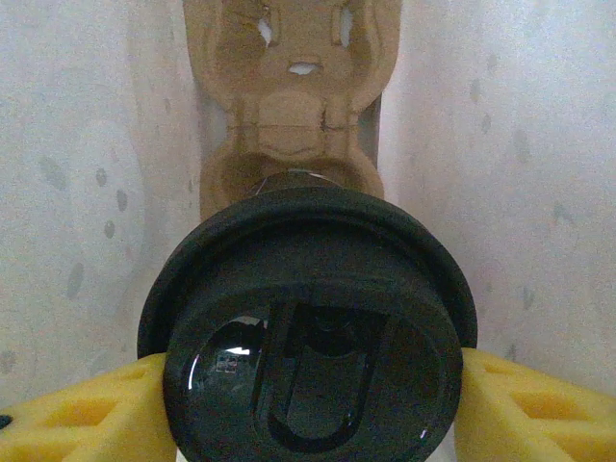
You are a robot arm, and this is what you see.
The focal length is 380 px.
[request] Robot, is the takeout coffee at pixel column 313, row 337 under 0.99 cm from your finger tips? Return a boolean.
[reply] false
